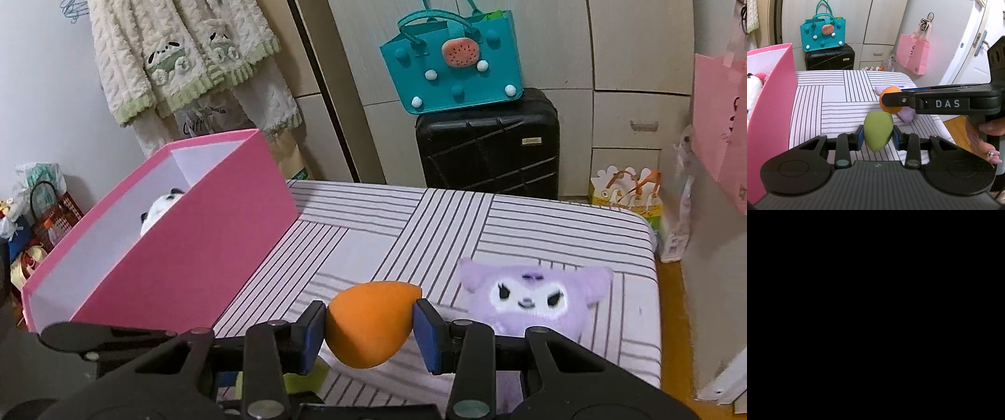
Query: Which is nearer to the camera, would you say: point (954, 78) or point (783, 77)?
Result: point (783, 77)
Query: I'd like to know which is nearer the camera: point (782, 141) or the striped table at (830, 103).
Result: point (782, 141)
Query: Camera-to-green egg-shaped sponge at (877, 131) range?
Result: 13.3 centimeters
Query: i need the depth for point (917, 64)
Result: 82.6 centimeters
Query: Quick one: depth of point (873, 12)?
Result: 81.2 centimeters
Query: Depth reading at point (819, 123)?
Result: 20.4 centimeters
